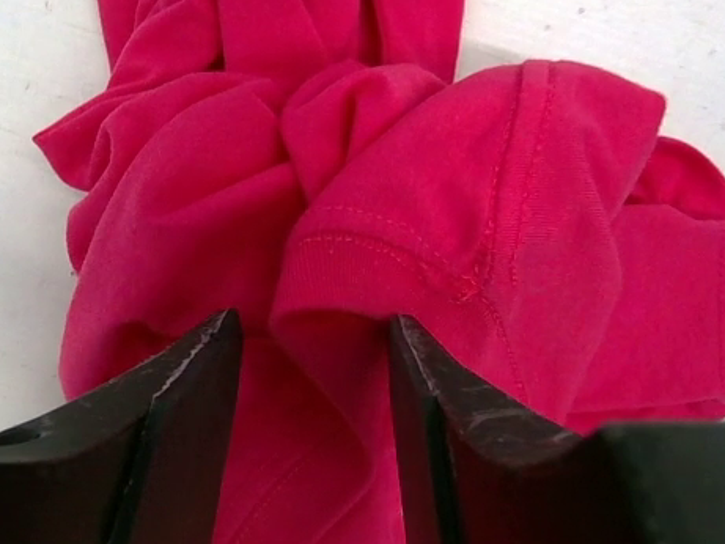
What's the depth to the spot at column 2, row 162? Around 0.194 metres.
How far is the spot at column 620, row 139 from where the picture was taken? Around 0.174 metres.
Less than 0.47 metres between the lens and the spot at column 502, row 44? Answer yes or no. Yes.
